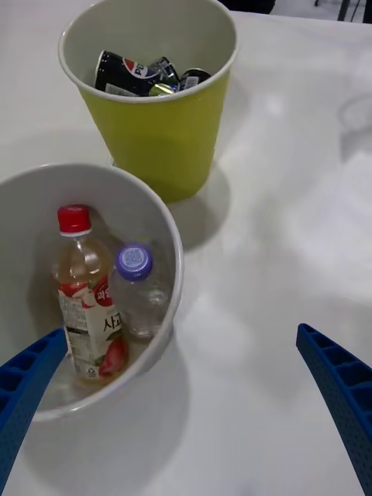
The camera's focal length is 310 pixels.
Would turning the camera to the left make the red cap near (70, 219) drift toward the edge of the frame?
A. no B. yes
A.
Is pulling the purple cap near (135, 260) to the right in the photo a way to move it away from the red cap near (70, 219)?
A. yes B. no
A.
